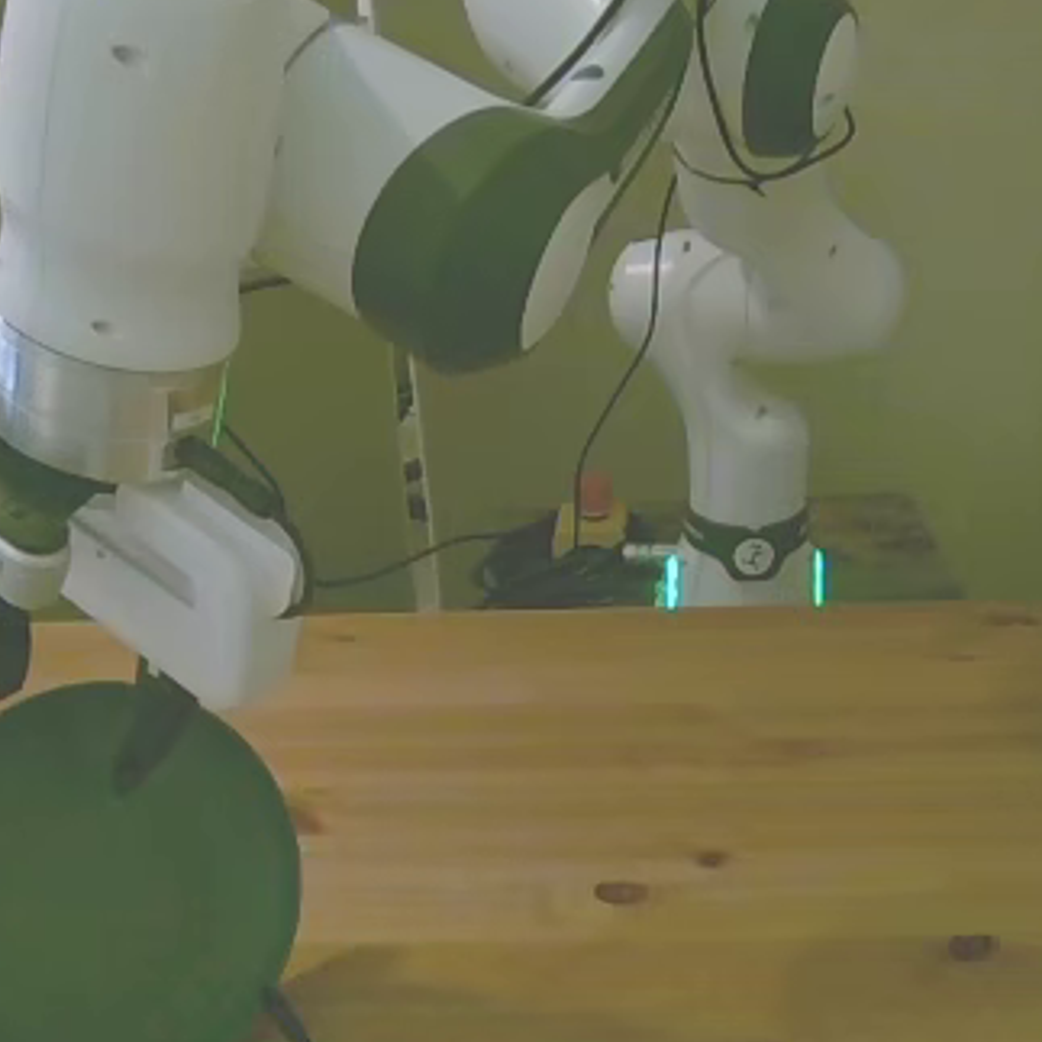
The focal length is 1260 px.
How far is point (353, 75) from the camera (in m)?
0.441
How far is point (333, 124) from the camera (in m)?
0.437
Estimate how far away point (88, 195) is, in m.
0.386
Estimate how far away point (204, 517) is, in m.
0.461
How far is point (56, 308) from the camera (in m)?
0.414
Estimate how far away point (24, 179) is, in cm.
39.0
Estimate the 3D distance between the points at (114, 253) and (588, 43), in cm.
25.7
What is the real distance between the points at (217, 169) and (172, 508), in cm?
12.2
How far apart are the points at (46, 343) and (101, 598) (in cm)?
11.2
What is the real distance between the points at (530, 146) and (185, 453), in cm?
16.4
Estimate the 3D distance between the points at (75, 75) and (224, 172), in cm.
4.9
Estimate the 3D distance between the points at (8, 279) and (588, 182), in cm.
20.5
